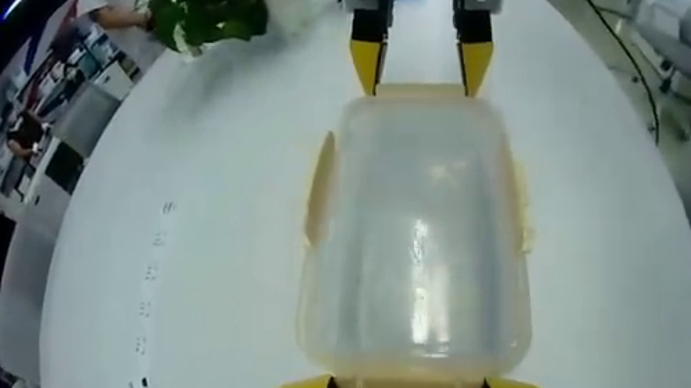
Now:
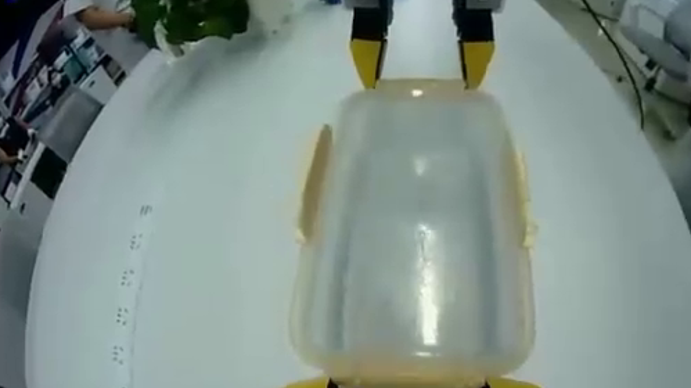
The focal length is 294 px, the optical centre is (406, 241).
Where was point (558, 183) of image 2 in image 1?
[565, 186]
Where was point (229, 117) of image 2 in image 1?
[248, 118]
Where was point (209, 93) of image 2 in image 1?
[229, 94]
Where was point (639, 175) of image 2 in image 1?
[647, 178]
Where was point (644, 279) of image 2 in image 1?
[647, 281]
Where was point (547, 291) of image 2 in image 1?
[549, 291]
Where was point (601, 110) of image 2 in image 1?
[611, 112]
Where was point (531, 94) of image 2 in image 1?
[541, 97]
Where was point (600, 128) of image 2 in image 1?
[609, 130]
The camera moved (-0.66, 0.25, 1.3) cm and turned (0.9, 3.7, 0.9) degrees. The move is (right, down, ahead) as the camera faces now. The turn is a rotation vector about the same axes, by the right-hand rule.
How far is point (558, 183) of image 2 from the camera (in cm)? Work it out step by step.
Match in image 1: (565, 186)
Lens distortion: too large to triangulate
Depth ≈ 22.6 cm
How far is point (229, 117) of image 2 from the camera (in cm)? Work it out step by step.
Match in image 1: (248, 118)
Lens distortion: too large to triangulate
Depth ≈ 28.8 cm
